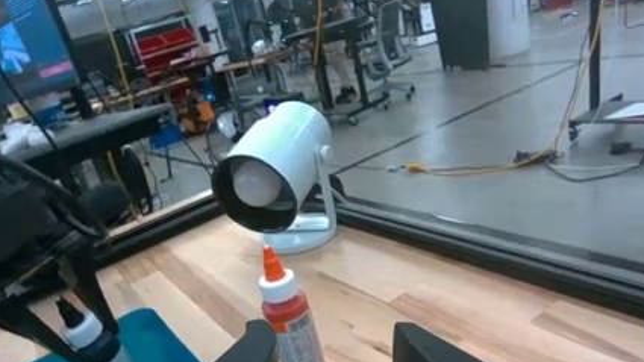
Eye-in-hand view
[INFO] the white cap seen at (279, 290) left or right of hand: Left
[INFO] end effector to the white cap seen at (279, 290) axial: 0.229 m
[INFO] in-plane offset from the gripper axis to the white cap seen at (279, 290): Left 0.018 m, down 0.092 m
